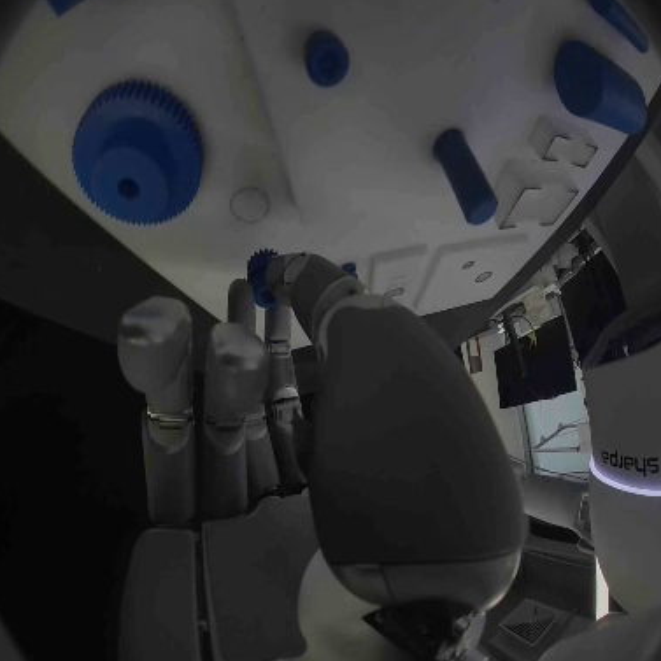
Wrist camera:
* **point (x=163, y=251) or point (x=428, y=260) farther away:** Point (x=428, y=260).
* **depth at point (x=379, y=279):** 21.8 cm.
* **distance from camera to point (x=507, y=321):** 122.0 cm.
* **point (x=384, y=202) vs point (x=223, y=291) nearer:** Point (x=384, y=202).
